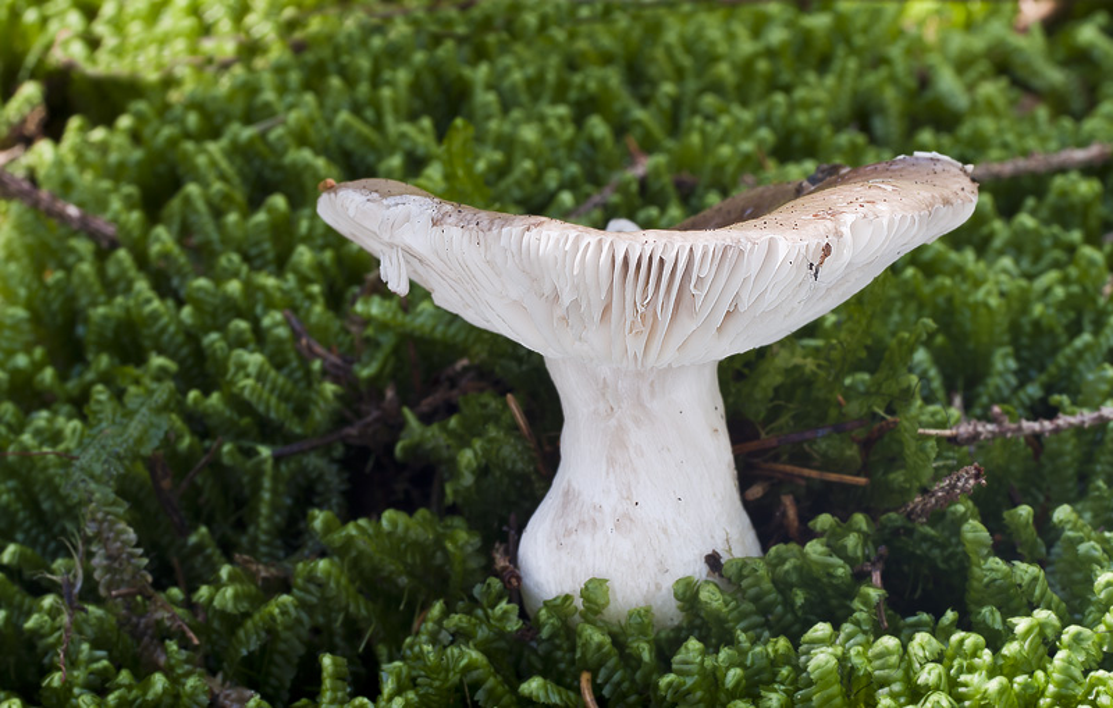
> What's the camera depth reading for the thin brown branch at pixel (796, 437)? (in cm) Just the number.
22.7
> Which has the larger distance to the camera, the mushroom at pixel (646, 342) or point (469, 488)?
point (469, 488)
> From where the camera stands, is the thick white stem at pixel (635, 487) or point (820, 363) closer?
thick white stem at pixel (635, 487)
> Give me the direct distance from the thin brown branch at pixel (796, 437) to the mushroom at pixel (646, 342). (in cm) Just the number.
4.8
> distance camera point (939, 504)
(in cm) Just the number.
21.0
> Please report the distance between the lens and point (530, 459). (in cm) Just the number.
22.8
